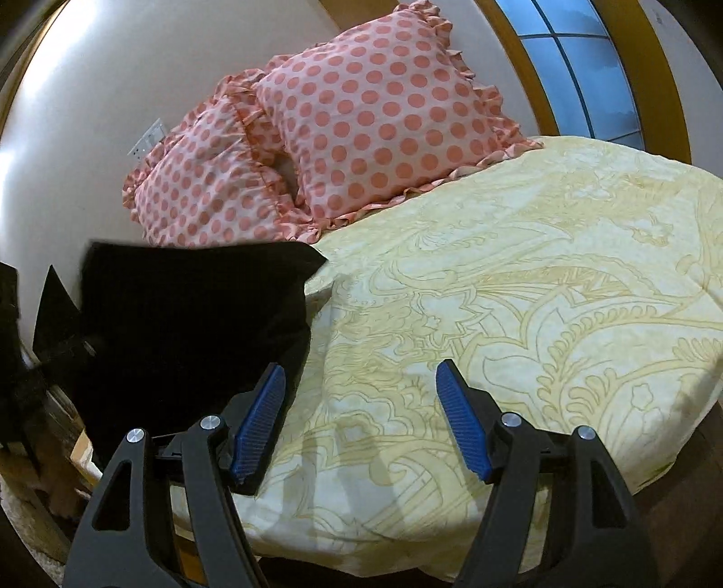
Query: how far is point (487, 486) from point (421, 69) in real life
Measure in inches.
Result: 20.8 inches
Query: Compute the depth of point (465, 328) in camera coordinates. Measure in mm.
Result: 149 millimeters
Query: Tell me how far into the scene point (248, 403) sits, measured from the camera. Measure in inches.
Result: 3.4 inches
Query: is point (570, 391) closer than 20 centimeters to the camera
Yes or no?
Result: yes
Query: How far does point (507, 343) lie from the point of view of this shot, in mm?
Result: 126 millimeters
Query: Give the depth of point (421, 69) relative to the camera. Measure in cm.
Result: 34.9 centimeters
